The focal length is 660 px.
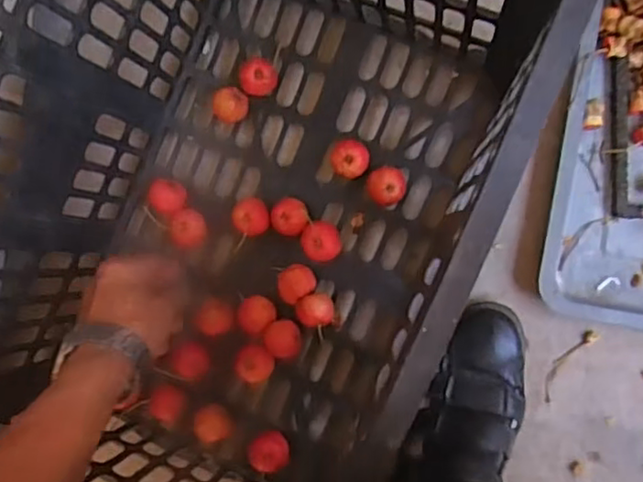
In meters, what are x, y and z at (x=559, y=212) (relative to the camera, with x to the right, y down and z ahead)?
(0.206, -0.025, 0.569)

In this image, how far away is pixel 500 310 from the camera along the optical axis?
0.58 m

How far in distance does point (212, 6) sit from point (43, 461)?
17.49 inches

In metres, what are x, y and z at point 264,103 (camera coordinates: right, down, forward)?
(-0.054, -0.129, 0.614)

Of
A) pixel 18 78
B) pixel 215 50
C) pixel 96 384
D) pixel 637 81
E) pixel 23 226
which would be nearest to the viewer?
pixel 96 384

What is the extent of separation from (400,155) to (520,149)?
10.58 inches

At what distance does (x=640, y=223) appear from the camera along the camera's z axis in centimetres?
57.8

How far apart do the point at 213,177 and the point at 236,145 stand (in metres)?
0.04

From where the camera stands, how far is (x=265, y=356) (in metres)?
0.58

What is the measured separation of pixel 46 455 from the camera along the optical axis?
0.33 meters

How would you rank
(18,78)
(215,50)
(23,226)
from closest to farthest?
(18,78) < (23,226) < (215,50)

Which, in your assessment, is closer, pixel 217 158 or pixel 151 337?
pixel 151 337

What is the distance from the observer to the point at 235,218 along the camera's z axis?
59.0cm

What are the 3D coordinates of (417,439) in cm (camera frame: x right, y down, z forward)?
(8.0, 16.6, 55.0)

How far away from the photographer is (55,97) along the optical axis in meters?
0.46

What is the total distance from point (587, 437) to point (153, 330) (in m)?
0.39

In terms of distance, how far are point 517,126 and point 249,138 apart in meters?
0.34

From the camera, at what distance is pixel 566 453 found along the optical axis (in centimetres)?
58.5

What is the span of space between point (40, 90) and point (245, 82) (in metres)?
0.19

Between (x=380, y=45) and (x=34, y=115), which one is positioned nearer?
(x=34, y=115)

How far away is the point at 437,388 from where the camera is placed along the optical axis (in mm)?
564

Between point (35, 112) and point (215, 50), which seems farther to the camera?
point (215, 50)

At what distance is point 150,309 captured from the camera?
18.22 inches
